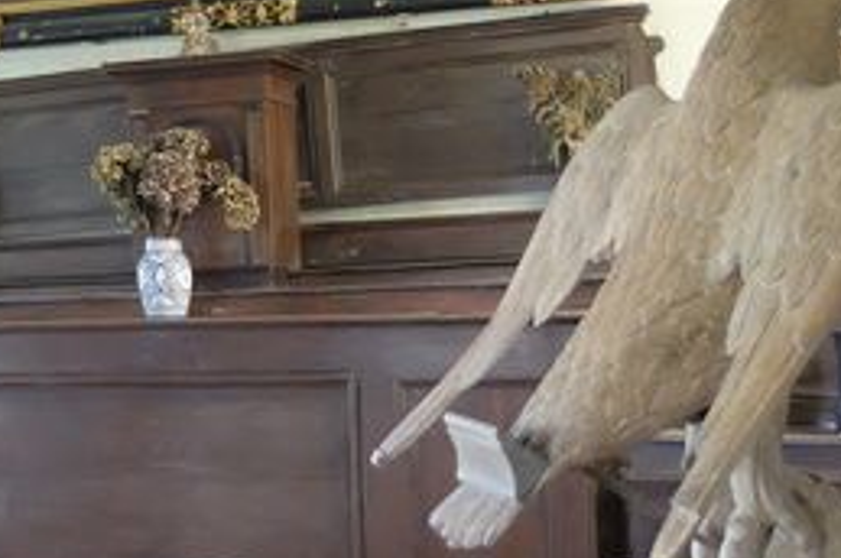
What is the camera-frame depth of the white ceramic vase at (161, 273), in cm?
544.1
